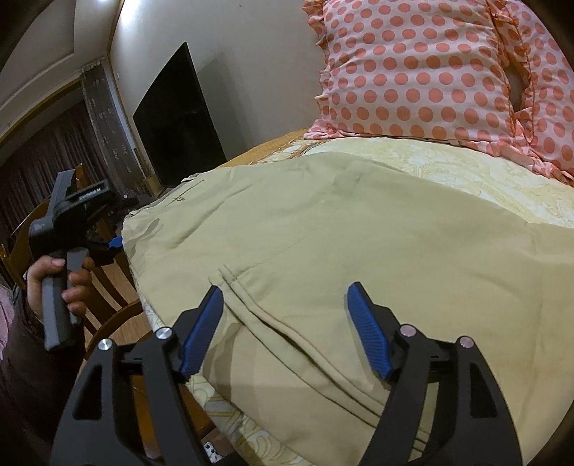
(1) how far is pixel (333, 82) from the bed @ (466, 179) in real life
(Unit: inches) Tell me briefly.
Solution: A straight line from the bed @ (466, 179) to pixel (333, 82) would be 14.4 inches long.
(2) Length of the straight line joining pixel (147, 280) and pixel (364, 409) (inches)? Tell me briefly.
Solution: The distance of pixel (147, 280) from pixel (364, 409) is about 7.5 inches.
